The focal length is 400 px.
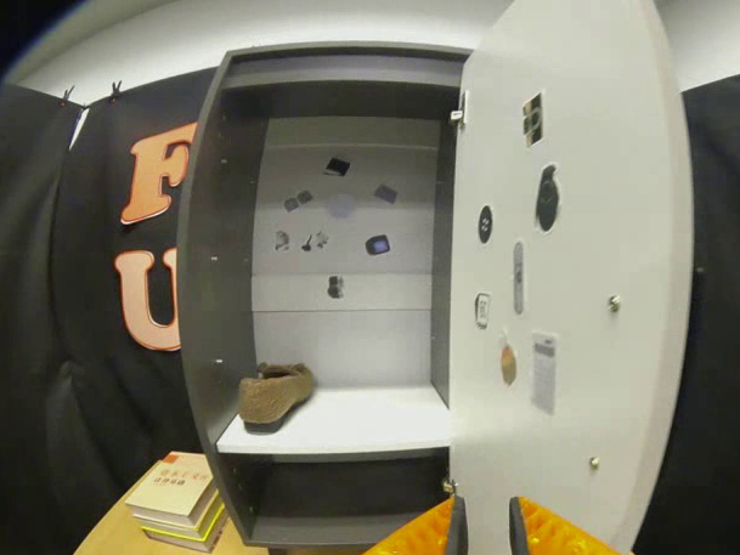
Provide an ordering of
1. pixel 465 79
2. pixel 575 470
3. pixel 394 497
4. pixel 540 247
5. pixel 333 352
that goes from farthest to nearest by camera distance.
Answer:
pixel 333 352 > pixel 394 497 > pixel 465 79 > pixel 540 247 > pixel 575 470

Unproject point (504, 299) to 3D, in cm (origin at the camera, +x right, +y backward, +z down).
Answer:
(11.8, -33.5, 2.1)

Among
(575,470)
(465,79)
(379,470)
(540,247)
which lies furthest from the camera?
(379,470)

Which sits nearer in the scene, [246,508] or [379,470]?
[246,508]

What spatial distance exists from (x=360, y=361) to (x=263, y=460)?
0.32m

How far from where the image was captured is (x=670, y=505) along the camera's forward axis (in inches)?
29.14

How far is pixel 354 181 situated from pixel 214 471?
67.1cm

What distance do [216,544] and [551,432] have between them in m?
0.75

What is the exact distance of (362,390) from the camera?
0.76 meters

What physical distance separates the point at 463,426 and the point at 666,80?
1.522 ft

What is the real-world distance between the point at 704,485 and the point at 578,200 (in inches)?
44.27

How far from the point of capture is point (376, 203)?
0.83 metres

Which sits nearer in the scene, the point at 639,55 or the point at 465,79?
the point at 639,55

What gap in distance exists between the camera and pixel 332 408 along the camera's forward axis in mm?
652

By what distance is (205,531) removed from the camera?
0.58m

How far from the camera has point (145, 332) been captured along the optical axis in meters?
0.97

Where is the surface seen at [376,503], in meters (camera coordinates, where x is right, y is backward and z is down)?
(-0.015, -0.588, 0.440)

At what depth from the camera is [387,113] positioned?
2.594 feet

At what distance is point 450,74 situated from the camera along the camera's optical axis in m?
0.55

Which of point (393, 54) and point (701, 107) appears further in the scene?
point (701, 107)

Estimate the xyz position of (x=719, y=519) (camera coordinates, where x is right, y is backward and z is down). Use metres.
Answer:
(0.901, -0.554, 0.739)

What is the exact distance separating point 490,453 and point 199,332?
41.1 centimetres

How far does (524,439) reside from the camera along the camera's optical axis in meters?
0.28
